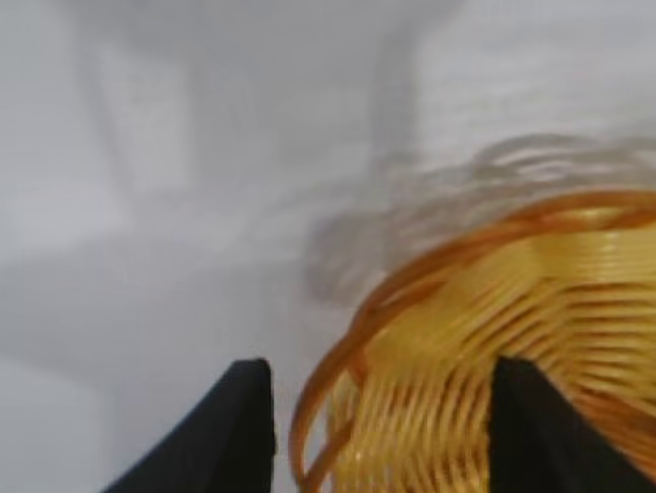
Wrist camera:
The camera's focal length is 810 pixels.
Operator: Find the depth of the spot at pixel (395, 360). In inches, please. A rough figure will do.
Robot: about 8 in
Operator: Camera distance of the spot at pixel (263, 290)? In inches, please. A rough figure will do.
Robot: about 8 in
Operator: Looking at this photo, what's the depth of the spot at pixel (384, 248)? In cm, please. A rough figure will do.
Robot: about 19 cm
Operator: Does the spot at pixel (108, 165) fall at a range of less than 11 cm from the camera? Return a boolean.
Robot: false
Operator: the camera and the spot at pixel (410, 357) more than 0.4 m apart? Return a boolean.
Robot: false
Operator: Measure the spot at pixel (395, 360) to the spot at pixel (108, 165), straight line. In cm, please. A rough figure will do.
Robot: about 8 cm
